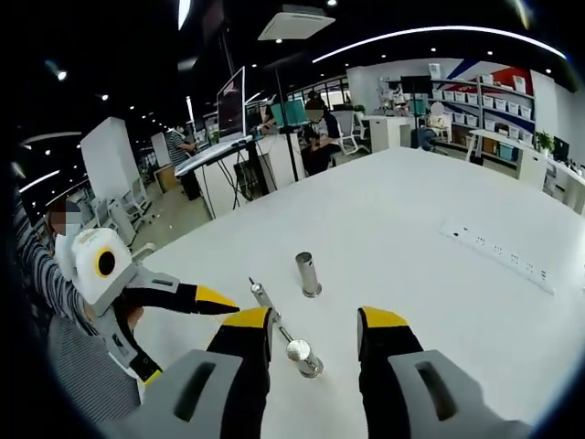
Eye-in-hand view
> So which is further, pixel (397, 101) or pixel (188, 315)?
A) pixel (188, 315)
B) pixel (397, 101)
B
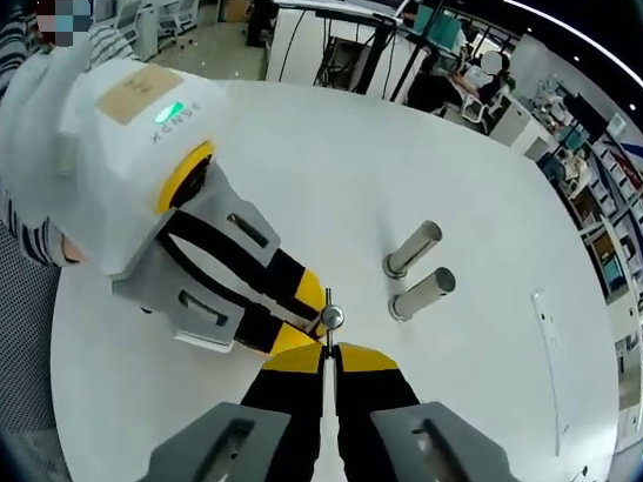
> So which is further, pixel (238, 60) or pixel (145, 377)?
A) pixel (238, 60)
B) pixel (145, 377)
A
